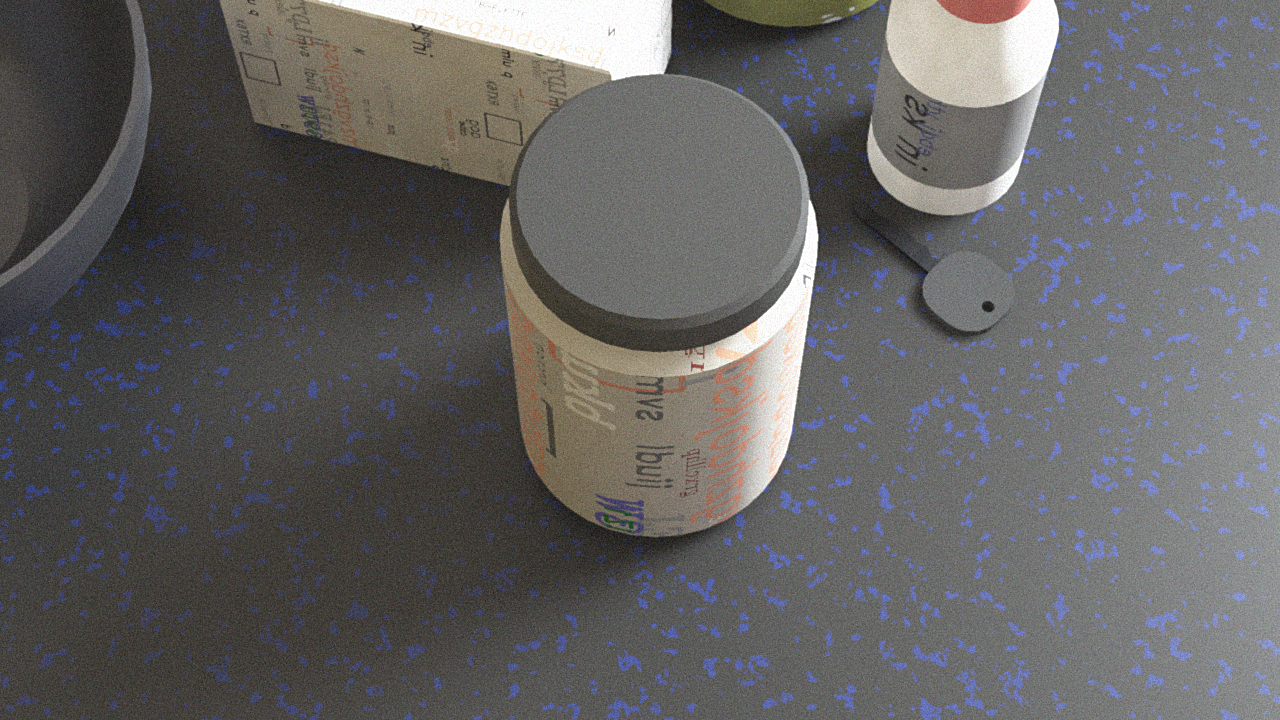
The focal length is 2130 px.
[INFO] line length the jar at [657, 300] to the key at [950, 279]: 6.7 inches
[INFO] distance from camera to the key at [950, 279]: 25.4 inches
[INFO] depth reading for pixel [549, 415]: 22.1 inches
